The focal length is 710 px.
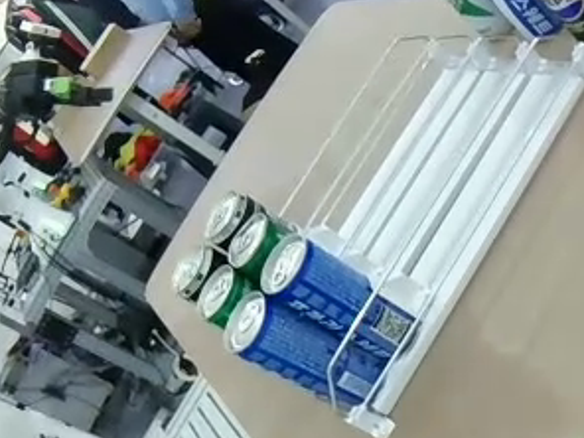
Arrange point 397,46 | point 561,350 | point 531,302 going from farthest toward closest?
point 397,46, point 531,302, point 561,350

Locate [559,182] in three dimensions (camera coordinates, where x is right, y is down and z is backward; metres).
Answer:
(0.219, -0.033, -0.562)

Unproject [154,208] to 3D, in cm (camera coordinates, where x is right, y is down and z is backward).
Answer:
(-55.2, -4.8, -285.1)

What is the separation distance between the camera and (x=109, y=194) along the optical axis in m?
2.667

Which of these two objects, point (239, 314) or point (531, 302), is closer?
point (531, 302)

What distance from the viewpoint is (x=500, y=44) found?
744 millimetres

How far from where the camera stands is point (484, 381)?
517mm

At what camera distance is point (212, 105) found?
393.0cm

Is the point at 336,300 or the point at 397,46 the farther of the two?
the point at 397,46

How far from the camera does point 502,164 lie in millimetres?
628

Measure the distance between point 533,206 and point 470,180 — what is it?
0.087 metres

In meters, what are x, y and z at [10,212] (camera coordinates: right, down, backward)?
(-1.147, -0.045, -2.776)

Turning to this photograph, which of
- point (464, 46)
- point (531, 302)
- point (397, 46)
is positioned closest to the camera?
point (531, 302)

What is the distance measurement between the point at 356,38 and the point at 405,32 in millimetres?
134

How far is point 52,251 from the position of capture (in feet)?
8.570

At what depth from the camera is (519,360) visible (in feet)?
1.640

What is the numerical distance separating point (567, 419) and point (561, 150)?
0.803 feet

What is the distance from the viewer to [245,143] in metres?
1.178

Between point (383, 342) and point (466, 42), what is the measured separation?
1.332ft

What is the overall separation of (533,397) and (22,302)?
8.913 ft

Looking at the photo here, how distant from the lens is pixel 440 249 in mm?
630

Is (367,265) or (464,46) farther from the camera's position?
(464,46)

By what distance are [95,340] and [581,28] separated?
249.4 cm
